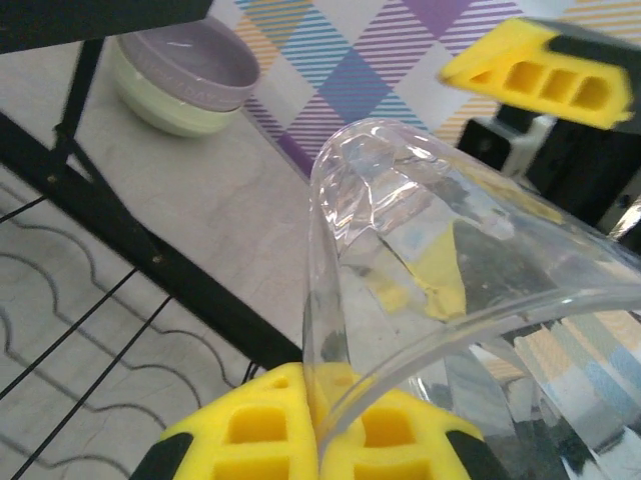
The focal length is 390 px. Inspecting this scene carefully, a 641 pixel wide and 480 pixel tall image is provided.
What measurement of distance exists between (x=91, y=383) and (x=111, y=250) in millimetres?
107

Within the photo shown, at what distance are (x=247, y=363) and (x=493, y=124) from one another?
0.267m

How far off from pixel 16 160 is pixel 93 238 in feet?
0.256

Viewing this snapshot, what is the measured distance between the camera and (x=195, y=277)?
12.21 inches

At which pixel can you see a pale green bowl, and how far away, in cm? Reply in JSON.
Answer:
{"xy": [160, 110], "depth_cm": 41.5}

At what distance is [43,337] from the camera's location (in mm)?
264

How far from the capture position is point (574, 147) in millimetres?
185

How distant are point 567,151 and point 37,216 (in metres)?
0.357

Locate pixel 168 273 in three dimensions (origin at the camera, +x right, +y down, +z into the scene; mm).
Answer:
(-117, 26, 316)

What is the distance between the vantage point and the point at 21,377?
242 mm

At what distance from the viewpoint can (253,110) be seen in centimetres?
69.4

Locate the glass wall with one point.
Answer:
[331,260]

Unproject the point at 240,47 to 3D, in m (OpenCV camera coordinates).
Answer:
(-0.092, -0.243, 0.489)

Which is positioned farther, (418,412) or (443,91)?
(443,91)

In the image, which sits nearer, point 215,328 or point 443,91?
point 215,328

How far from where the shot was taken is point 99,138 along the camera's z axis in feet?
1.326

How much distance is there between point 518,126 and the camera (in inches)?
9.18

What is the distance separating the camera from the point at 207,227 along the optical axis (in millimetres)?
427

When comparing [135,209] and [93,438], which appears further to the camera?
[135,209]
